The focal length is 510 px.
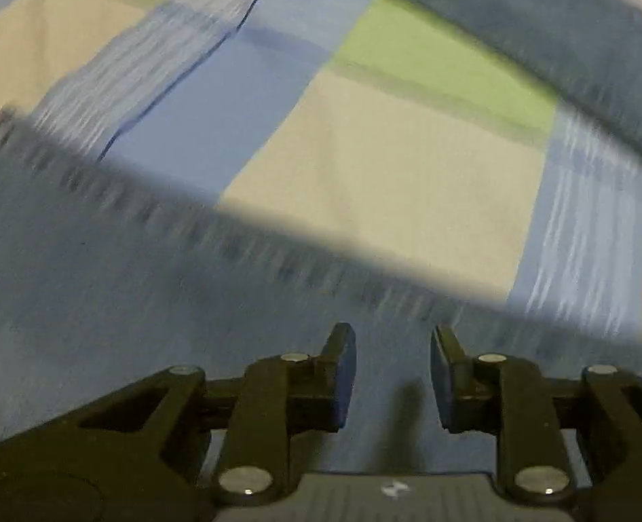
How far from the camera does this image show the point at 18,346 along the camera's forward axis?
0.19 meters

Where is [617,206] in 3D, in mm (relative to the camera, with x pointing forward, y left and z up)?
(247, -160, 29)

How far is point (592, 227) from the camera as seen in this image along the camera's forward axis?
0.24 m

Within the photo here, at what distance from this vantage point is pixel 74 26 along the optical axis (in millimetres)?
307

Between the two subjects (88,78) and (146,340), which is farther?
(88,78)

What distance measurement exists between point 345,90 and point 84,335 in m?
0.19

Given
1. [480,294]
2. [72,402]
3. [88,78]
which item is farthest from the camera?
[88,78]

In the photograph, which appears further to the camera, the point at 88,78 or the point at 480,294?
the point at 88,78

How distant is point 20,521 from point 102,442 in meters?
0.02

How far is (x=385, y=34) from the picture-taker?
308 mm

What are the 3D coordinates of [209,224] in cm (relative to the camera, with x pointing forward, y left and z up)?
(22.6, 5.0, 1.6)

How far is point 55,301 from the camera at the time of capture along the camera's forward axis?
202 mm

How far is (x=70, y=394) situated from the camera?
0.18 m

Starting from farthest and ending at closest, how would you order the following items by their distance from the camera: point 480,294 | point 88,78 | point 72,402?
point 88,78
point 480,294
point 72,402

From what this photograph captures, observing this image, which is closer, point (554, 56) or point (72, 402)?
point (72, 402)

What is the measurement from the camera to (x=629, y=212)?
245 mm

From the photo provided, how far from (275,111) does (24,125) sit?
0.15m

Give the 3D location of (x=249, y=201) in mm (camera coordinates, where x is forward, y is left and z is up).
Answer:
(239, 34, 27)

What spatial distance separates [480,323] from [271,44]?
208 millimetres

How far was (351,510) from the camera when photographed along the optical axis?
0.199ft

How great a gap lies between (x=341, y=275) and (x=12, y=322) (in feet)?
0.48

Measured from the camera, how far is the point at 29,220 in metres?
0.22

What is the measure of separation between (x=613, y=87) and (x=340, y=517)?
0.33 meters
